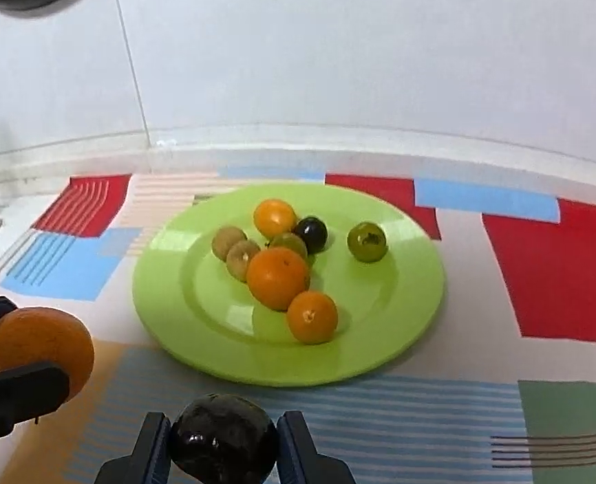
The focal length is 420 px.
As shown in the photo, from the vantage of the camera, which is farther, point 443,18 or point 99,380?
point 443,18

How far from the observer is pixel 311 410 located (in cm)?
21.7

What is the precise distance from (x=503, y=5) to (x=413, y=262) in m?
0.252

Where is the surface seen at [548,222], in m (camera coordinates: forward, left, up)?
(0.365, -0.247, 0.028)

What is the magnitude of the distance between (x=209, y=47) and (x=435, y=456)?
14.71 inches

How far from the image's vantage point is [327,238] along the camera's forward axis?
339 mm

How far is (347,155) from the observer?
401 mm

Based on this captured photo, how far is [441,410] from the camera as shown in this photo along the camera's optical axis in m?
0.215

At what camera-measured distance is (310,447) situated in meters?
0.091

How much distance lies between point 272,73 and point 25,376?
348 mm

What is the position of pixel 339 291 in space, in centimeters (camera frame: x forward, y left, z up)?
(28.9, -2.9, -3.3)

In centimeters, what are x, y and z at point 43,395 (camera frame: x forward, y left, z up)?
(10.3, 7.5, -4.4)

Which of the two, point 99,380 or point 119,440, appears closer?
point 119,440

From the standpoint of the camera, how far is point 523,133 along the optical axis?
37.2cm

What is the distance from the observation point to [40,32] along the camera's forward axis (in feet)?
1.173

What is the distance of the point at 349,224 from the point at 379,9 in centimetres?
19.5

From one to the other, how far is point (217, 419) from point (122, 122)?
40.3 cm

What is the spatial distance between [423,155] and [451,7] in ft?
0.478

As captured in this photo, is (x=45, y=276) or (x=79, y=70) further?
(x=79, y=70)

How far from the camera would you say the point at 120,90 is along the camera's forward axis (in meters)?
0.399

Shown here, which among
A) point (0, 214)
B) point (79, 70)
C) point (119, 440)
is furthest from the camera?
point (0, 214)

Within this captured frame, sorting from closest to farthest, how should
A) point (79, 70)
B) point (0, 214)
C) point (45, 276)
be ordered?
point (45, 276)
point (79, 70)
point (0, 214)

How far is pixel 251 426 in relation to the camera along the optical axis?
0.101m
